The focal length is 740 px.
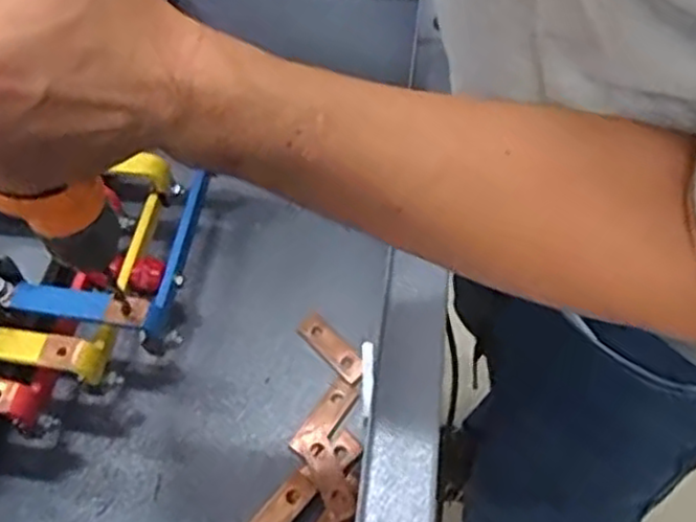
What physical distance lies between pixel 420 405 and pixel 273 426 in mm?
178

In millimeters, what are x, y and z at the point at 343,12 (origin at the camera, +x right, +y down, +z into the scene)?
(-5, -256, 736)

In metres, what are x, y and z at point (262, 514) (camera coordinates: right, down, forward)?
(-0.058, 0.161, 0.507)

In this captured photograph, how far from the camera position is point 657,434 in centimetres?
51.8

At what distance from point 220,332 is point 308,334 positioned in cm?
6.9

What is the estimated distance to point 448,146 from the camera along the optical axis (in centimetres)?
27.7

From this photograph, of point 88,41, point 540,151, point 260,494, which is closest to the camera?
point 88,41

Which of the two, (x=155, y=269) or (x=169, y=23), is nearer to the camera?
(x=169, y=23)

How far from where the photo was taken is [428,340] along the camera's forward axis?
0.41 meters

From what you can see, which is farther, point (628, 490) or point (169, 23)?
point (628, 490)

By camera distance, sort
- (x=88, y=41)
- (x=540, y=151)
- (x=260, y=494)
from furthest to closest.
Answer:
1. (x=260, y=494)
2. (x=540, y=151)
3. (x=88, y=41)

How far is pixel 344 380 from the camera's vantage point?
554mm

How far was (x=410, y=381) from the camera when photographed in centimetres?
40.2

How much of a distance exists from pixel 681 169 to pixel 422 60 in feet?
0.91

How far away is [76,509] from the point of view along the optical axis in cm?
51.1

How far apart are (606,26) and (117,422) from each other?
1.425 feet

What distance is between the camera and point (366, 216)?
0.948 ft

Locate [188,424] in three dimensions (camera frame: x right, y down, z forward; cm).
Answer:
(-11.5, 11.4, 54.5)

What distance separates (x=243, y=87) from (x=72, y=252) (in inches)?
7.46

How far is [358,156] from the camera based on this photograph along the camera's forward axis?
0.907ft

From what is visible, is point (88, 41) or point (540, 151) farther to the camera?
point (540, 151)

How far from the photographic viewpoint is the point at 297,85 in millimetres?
275

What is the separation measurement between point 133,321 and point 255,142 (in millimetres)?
262
